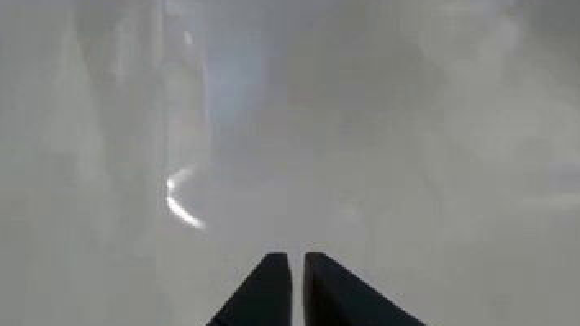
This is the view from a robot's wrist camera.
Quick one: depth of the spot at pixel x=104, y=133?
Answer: 24.2 cm
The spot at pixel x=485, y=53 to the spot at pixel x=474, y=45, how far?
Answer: 0.8 cm
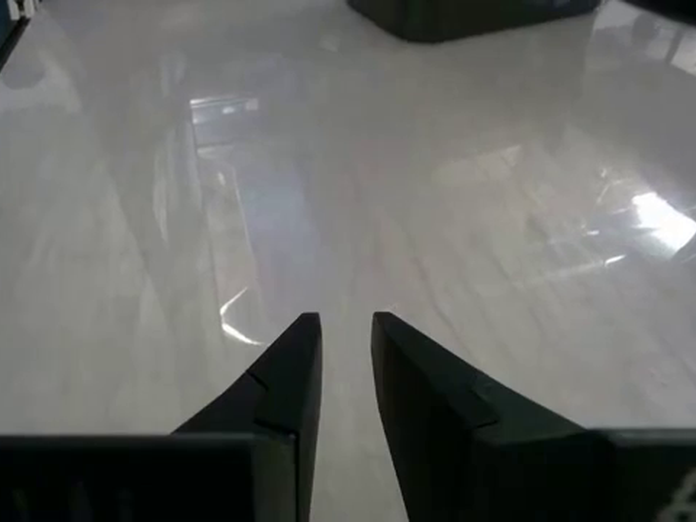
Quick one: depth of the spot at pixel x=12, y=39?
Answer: 34.5 cm
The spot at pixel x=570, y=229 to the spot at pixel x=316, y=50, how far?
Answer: 21.3 cm
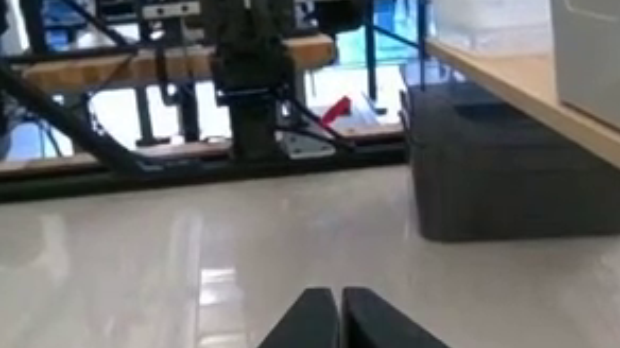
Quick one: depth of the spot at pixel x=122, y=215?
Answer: 67.0 cm
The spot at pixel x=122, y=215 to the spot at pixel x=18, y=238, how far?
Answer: 9.5 cm
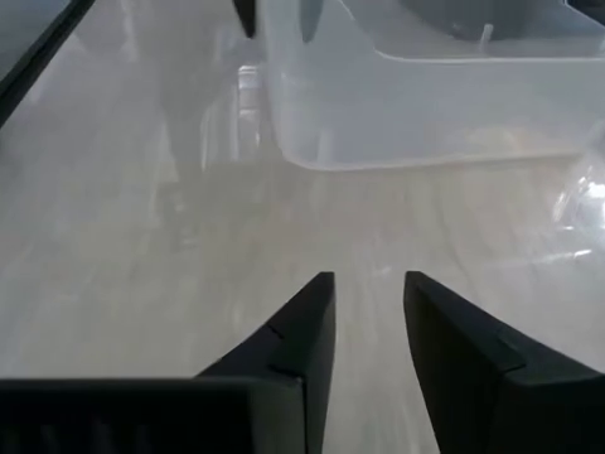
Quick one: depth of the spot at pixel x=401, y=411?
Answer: 12.2 cm
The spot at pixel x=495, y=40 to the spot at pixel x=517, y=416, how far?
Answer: 33.3 cm
